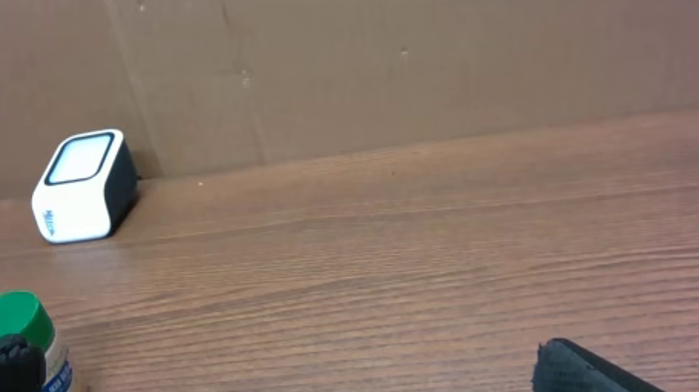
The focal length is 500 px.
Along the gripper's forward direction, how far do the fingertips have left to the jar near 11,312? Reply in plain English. Looking down the gripper's axis, the fingertips are behind the jar near 11,312 by 0.175 meters.
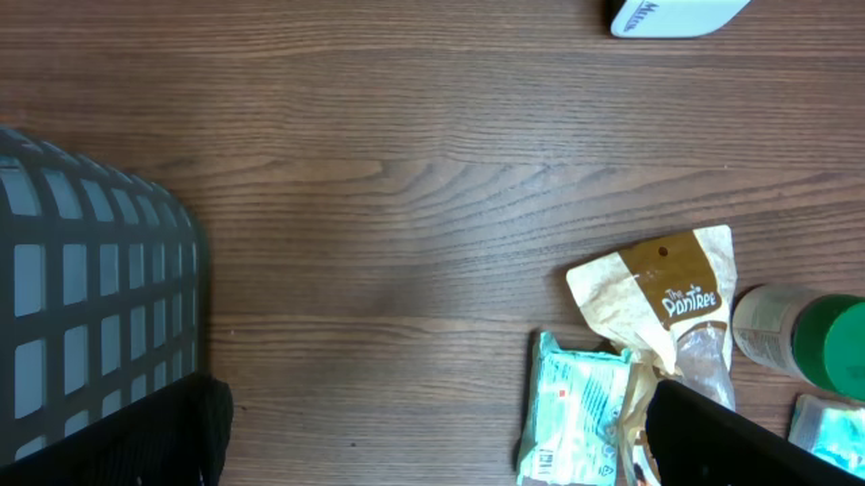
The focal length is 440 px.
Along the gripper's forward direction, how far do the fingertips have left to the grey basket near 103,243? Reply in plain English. Looking down the gripper's axis, the fingertips are behind the grey basket near 103,243 by 0.106 meters.
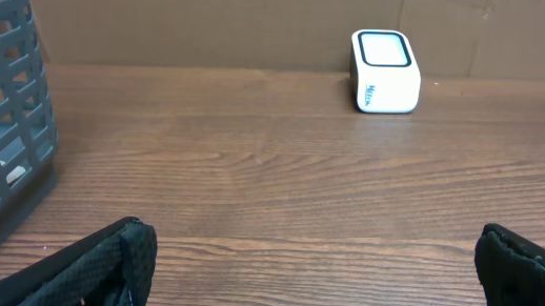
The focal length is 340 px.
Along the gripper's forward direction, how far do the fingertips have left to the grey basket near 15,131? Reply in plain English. Looking down the gripper's axis, the fingertips are behind the grey basket near 15,131 by 0.161 meters.
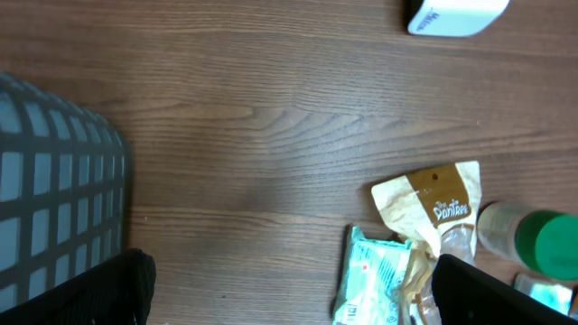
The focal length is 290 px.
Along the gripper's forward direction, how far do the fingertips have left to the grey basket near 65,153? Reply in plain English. Looking down the gripper's axis, the fingertips are behind the grey basket near 65,153 by 0.109 meters.
